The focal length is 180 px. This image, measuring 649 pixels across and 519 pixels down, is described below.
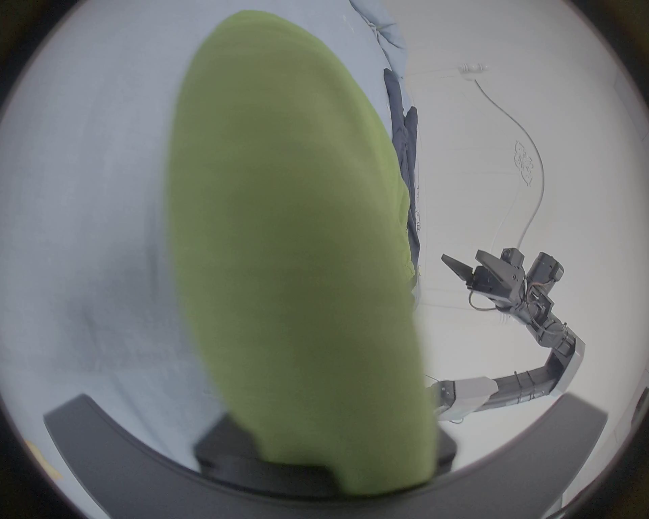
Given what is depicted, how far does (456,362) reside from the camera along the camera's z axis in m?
0.600

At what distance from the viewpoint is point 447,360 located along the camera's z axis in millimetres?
626

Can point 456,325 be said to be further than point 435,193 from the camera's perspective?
No

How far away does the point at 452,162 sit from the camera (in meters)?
0.639

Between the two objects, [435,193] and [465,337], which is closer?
[465,337]

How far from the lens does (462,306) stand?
25.00 inches

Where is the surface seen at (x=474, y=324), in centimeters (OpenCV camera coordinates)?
(63.3, 27.5, 57.3)

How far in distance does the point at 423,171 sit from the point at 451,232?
0.328 meters

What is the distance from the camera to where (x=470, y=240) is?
620mm

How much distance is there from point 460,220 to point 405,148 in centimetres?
45.7

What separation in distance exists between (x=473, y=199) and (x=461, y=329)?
56.6 centimetres

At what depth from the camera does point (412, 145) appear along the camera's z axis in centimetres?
48.9

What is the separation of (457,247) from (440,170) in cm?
37.2

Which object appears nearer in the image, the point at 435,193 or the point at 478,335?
the point at 478,335

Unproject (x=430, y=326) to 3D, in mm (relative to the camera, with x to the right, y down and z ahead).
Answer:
(474, 301, 685)

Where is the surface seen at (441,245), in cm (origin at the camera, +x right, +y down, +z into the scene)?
(52.2, -6.4, 69.0)

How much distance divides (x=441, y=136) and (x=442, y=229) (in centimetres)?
48.4

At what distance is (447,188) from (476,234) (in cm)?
24.4

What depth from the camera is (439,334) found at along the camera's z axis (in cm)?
65.9

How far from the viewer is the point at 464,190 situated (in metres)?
0.620

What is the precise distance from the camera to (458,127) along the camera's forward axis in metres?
0.599
